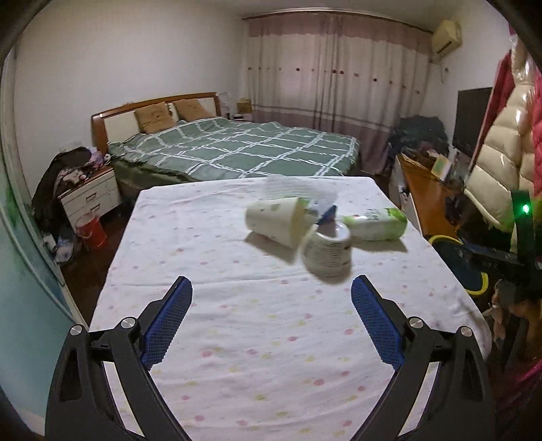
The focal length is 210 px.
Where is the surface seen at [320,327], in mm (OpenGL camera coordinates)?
(64, -127, -227)

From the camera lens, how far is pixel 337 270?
0.973ft

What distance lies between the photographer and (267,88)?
2.918m

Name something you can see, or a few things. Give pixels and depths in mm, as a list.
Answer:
- wooden desk (427, 190): 1095 mm
- white nightstand (91, 195): 1304 mm
- red bucket (91, 231): 1208 mm
- white dotted cloth (237, 339): 211 mm
- green-and-white bottle (376, 224): 342 mm
- tipped paper cup (276, 222): 327 mm

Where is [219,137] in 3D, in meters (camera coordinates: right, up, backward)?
(-0.466, 0.809, -1.825)

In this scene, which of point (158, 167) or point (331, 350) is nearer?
point (331, 350)

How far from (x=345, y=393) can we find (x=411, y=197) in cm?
120.4

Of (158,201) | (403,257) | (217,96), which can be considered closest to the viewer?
(403,257)

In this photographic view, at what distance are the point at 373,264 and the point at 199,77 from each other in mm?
3177

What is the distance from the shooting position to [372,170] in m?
2.784

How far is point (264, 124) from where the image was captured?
7.400ft

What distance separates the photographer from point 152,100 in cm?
184.6

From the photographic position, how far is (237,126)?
7.640 feet

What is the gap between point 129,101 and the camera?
1616 mm

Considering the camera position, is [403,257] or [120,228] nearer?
[403,257]

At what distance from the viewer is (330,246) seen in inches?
11.25

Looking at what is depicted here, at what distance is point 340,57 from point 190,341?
3415 millimetres

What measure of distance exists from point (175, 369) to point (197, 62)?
3.275 m
